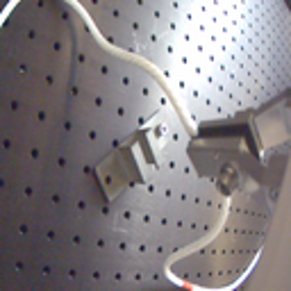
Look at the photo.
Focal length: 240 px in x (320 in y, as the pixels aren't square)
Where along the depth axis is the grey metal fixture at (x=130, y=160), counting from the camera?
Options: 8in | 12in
8in
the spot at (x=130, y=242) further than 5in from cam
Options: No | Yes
Yes
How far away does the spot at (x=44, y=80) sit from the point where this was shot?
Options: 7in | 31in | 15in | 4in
7in
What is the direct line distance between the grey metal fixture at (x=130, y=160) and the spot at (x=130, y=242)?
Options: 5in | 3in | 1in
3in
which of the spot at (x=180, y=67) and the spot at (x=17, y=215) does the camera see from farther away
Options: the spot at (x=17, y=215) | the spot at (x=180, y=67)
the spot at (x=180, y=67)
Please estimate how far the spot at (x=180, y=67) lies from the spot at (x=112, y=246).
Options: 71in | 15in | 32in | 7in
7in
